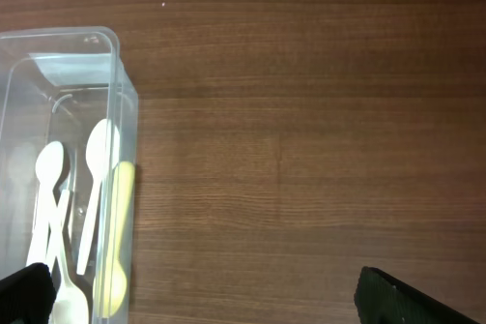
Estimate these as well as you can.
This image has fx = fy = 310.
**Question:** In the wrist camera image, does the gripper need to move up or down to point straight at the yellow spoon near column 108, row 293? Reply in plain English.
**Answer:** Direction: down.

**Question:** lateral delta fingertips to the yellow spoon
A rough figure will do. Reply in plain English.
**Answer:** Around 9 cm left.

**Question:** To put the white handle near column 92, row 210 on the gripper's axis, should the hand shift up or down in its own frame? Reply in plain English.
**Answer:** It's down.

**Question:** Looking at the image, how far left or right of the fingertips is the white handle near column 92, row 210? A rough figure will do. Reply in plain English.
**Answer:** Just about 12 cm left.

